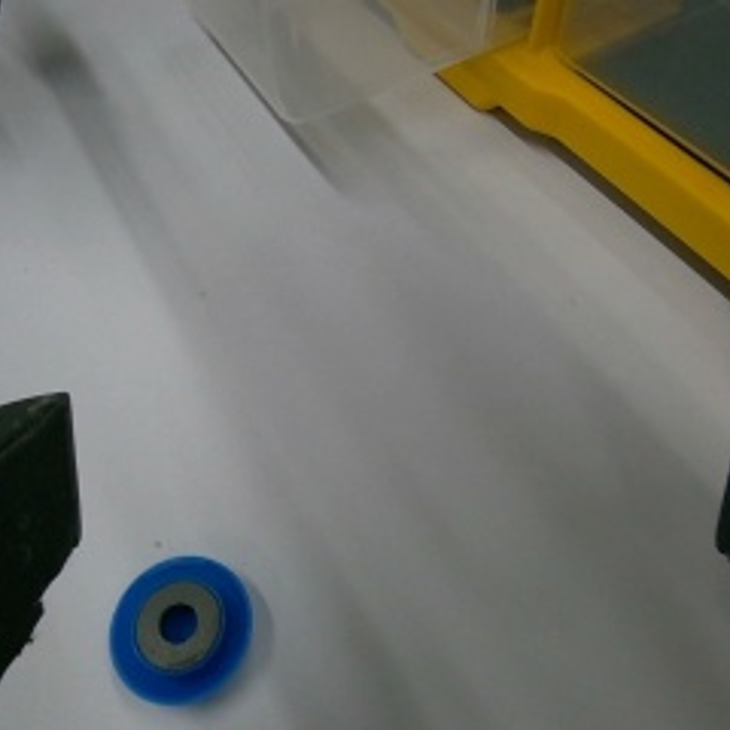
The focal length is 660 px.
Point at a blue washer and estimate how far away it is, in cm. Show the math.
Location: (187, 685)
Opposite edges: (134, 583), (229, 677)
Size in pixels = sqrt((229 - 134)^2 + (677 - 583)^2) = 134 px
True size ≈ 2.8 cm
Depth = focal length * true size / size in pixels = 660 * 2.8 / 134 = 13.8 cm
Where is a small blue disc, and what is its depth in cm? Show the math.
Location: (180, 618)
Opposite edges: (134, 583), (229, 677)
Size in pixels = sqrt((229 - 134)^2 + (677 - 583)^2) = 134 px
True size ≈ 2.8 cm
Depth = focal length * true size / size in pixels = 660 * 2.8 / 134 = 13.8 cm
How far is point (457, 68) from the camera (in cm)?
22.9
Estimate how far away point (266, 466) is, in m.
0.162
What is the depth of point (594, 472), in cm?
15.6
